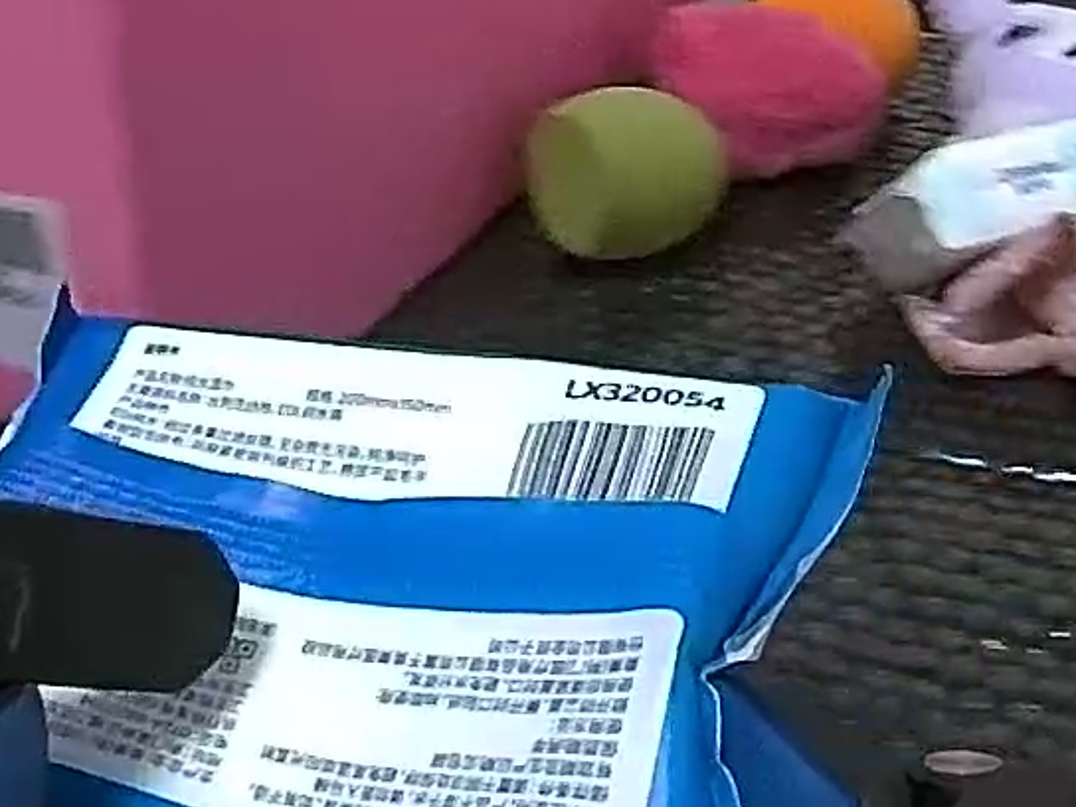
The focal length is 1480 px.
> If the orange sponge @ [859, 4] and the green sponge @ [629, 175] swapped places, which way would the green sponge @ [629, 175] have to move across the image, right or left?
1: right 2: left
1
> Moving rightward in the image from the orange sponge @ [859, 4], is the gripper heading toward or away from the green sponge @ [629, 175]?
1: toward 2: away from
2
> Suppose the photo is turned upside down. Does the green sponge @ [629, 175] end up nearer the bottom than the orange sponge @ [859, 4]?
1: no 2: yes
1
